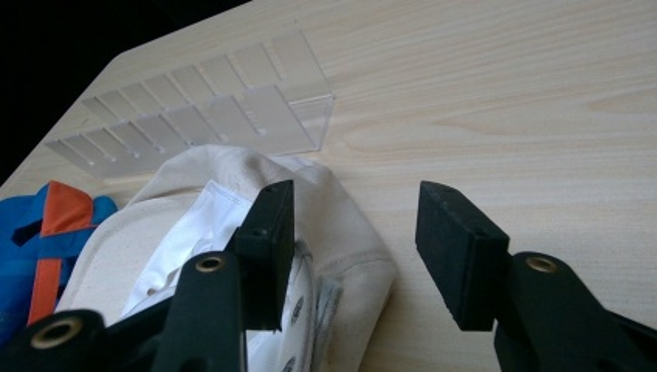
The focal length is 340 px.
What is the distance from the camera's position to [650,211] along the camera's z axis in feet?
0.499

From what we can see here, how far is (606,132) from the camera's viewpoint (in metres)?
0.181

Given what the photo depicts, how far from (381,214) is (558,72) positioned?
148 mm

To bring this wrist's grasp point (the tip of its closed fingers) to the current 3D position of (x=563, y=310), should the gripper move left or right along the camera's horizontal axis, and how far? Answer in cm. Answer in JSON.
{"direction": "right", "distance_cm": 3.1}

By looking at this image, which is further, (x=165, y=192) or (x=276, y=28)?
(x=276, y=28)

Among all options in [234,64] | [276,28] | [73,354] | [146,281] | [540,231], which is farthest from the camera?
[276,28]

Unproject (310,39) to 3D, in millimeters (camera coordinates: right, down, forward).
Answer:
(-20, -166, 381)

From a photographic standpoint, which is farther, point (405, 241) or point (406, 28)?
point (406, 28)

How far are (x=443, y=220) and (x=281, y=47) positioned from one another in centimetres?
23.8

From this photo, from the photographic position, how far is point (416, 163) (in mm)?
221

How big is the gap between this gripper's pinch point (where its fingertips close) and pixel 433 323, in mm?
88

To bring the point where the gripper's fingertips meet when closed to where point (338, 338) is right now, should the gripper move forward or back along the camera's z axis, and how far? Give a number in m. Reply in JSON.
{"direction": "forward", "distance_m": 0.024}

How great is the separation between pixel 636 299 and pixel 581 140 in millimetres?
87

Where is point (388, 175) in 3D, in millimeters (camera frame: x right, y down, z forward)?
(40, -6, 225)

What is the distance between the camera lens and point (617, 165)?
16.9 centimetres

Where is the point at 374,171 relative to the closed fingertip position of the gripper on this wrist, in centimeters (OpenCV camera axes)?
(2.3, -1.6, 12.0)

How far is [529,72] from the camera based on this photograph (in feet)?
0.745

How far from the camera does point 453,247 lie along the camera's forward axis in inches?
3.08

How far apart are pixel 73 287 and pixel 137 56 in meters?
0.522

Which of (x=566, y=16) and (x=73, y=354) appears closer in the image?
(x=73, y=354)

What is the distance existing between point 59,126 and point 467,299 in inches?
28.40

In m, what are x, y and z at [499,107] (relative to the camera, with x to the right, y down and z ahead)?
(0.112, -0.051, 0.219)

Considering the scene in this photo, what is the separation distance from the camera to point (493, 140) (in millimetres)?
207

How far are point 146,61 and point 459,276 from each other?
66.3 cm

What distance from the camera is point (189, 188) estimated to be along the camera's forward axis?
0.796 ft

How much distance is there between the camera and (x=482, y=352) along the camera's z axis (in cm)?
14.7

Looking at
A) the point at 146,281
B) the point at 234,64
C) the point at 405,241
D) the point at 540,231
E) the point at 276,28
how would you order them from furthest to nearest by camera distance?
1. the point at 276,28
2. the point at 234,64
3. the point at 146,281
4. the point at 405,241
5. the point at 540,231
